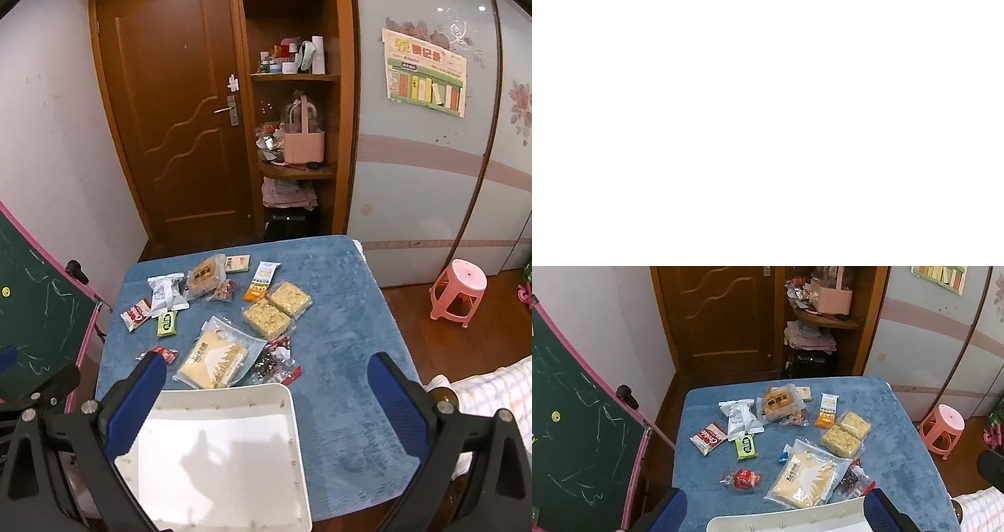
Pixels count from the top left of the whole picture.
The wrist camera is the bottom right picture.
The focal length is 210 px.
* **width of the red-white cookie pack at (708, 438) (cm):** 7.5
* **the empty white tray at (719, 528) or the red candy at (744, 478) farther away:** red candy
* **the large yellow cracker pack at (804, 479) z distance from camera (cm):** 41.7
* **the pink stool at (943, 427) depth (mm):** 1090
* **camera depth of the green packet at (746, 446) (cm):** 49.0
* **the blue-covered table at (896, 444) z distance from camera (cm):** 50.8
